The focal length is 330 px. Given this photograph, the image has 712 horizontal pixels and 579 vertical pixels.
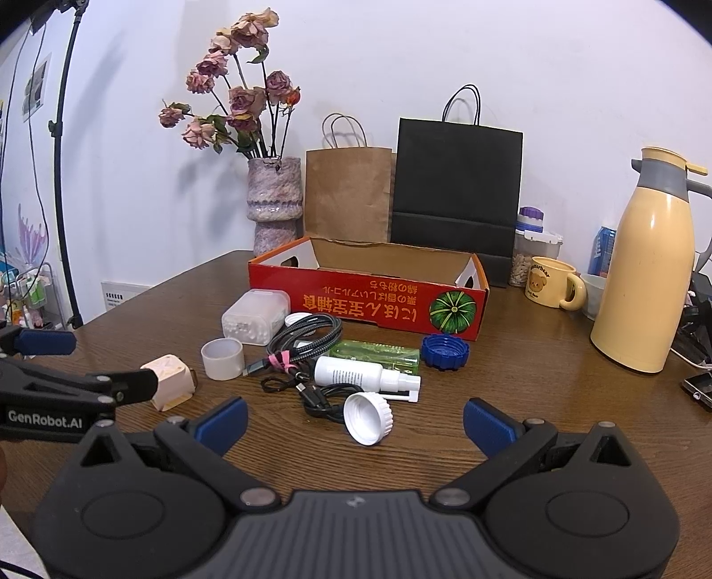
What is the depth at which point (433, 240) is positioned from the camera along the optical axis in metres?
0.659

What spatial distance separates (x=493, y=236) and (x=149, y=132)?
109.6 cm

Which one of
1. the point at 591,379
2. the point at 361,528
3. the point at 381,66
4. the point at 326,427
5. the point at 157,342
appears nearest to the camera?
the point at 361,528

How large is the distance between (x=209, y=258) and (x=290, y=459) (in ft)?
2.864

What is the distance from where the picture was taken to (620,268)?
355 mm

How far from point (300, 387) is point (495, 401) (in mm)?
192

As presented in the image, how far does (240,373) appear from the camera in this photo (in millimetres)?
332

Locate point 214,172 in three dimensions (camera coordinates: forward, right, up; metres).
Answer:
(0.827, -0.415, 0.435)

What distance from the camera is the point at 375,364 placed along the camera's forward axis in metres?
0.310

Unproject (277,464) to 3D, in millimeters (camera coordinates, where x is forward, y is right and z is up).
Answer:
(227, -60, -107)

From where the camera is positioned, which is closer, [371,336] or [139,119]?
[371,336]

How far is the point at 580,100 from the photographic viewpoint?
52.7cm

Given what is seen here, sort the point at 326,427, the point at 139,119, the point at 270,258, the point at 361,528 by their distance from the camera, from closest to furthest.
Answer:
1. the point at 361,528
2. the point at 326,427
3. the point at 270,258
4. the point at 139,119

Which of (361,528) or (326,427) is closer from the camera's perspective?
(361,528)

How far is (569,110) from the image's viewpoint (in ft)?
1.799

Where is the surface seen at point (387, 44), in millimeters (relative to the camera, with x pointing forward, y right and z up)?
(589, 74, 672)

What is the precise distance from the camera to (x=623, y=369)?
0.355 meters

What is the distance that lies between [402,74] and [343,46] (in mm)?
174

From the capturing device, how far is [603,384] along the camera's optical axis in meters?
0.326

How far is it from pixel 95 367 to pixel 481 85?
0.907 m

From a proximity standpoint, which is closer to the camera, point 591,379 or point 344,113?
point 591,379

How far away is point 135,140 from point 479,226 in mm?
1132

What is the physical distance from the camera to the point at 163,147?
82.5 cm
